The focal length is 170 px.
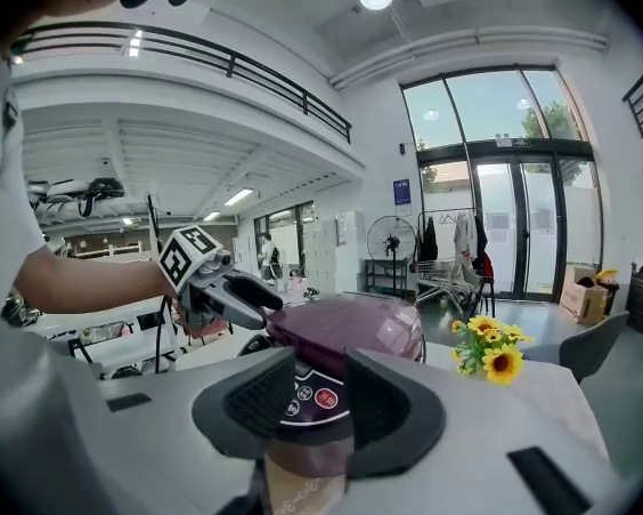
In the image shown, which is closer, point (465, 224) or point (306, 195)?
point (465, 224)

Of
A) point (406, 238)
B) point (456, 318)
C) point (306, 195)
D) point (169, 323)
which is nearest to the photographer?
point (169, 323)

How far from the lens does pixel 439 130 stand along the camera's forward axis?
8.103 feet

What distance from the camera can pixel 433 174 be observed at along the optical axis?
2699 mm

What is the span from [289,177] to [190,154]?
2081 mm

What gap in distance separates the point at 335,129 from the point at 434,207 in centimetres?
239.3

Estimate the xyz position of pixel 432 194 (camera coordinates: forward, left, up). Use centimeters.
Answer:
(276.3, -202.2, 116.1)

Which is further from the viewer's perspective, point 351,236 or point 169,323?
point 351,236

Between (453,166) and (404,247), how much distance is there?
1758mm

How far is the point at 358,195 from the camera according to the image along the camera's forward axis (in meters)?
3.437

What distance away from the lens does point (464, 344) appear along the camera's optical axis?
328 millimetres

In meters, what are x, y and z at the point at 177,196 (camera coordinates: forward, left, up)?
(3.510, 3.625, 1.563)

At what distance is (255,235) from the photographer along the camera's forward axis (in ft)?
18.949

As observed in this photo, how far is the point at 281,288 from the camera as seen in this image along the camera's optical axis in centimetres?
496.7

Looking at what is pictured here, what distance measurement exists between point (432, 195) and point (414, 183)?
42.4 centimetres

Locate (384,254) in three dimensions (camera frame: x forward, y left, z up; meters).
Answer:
(3.150, -1.192, 0.070)

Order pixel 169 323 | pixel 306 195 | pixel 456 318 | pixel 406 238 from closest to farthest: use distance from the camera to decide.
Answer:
1. pixel 169 323
2. pixel 456 318
3. pixel 406 238
4. pixel 306 195

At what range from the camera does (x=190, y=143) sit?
5.833ft

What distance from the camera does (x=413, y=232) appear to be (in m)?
2.789

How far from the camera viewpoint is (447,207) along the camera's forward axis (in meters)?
2.631

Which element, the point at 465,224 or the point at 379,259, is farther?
the point at 379,259

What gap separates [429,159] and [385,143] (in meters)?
0.878

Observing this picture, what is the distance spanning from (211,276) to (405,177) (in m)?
3.418
